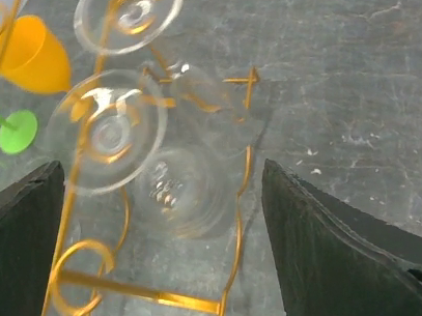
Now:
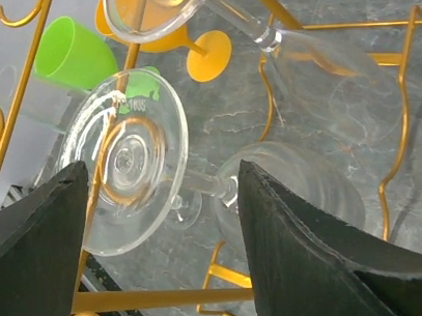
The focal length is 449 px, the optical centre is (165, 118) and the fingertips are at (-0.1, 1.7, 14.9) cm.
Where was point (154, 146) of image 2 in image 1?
[133, 121]
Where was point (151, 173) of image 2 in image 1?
[132, 137]
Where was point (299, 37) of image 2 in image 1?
[196, 71]
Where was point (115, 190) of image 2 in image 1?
[98, 152]
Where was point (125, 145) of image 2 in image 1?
[107, 123]
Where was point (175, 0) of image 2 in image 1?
[134, 30]
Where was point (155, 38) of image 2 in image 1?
[120, 54]
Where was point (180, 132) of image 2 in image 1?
[156, 115]
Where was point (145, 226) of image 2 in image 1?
[119, 178]
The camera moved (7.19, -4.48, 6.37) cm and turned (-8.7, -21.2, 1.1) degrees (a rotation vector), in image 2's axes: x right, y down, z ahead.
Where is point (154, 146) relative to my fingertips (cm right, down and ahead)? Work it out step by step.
Same point in image 1: (133, 121)
Lens distortion: small
Corrected for the turn = (133, 121) rotated by (8.7, 21.2, -1.1) degrees = (304, 49)
Disparity in x = 304 - 154 = 150 px
Pixels from centre = 304 - 165 = 139 px
Depth = (focal length * move right - pixels from centre * move ahead) / disparity = (449 * 7.19 - 139 * 6.37) / 150 = (3228.31 - 885.43) / 150 = 2342.88 / 150 = 15.6 cm
Right of the camera = (x - centre x) * depth / focal length = (154 - 165) * 15.6 / 449 = -0.4 cm
Down from the camera = (y - centre y) * depth / focal length = (146 - 118) * 15.6 / 449 = 1.0 cm
From the fingertips = (right, down, depth) - fingertips = (-0.4, 1.0, 15.6) - (-0.1, 1.7, 14.9) = (-0.3, -0.7, 0.7) cm
Would closing now pinch that exact spot? maybe
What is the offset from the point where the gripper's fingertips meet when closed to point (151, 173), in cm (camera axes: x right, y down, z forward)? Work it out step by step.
Same point in image 1: (132, 137)
Lens distortion: small
Corrected for the turn = (132, 137) rotated by (8.7, 21.2, -1.1) degrees = (303, 66)
Disparity in x = 303 - 151 = 152 px
Pixels from centre = 303 - 165 = 138 px
Depth = (focal length * move right - pixels from centre * move ahead) / disparity = (449 * 7.19 - 138 * 6.37) / 152 = (3228.31 - 879.06) / 152 = 2349.25 / 152 = 15.5 cm
Right of the camera = (x - centre x) * depth / focal length = (151 - 165) * 15.5 / 449 = -0.5 cm
Down from the camera = (y - centre y) * depth / focal length = (173 - 118) * 15.5 / 449 = 1.9 cm
From the fingertips = (right, down, depth) - fingertips = (-0.5, 1.9, 15.5) - (-0.1, 1.7, 14.9) = (-0.4, 0.2, 0.6) cm
Would closing now pinch that exact spot? yes
